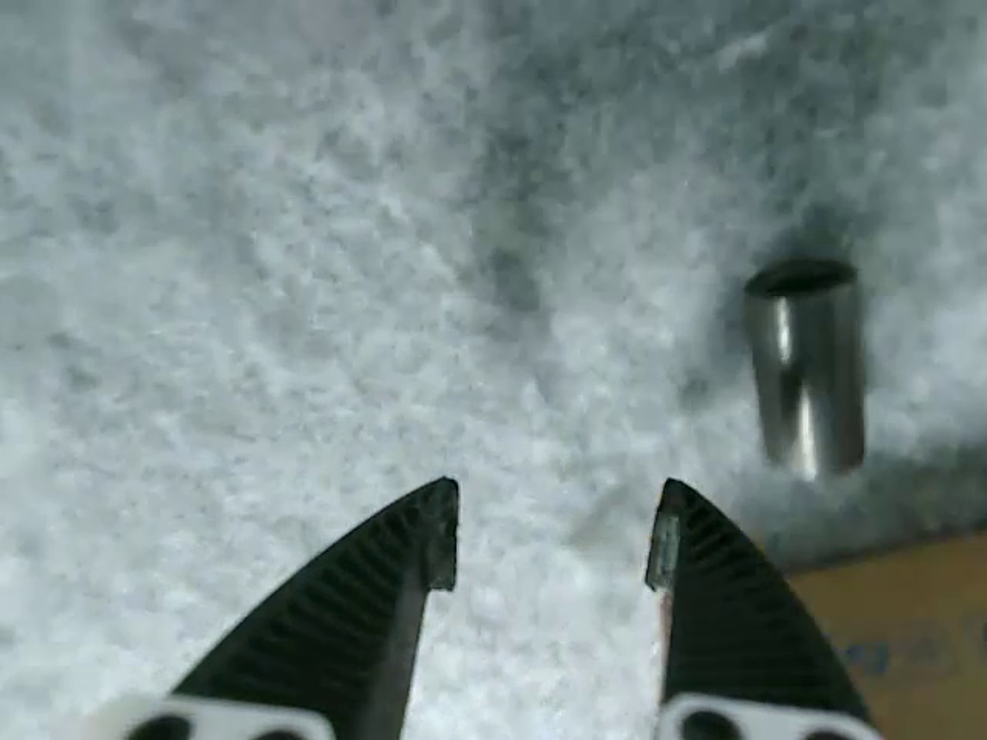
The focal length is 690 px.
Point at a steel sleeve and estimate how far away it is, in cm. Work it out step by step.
Pixel: (805, 369)
Edge pixels: (800, 258), (809, 478)
Size in pixels = sqrt((809 - 800)^2 + (478 - 258)^2) = 220 px
Physical size: about 4.1 cm
Distance from the camera = focal length * physical size / size in pixels = 690 * 4.1 / 220 = 12.9 cm
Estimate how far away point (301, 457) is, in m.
0.152
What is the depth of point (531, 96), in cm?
11.8
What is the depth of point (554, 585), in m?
0.162
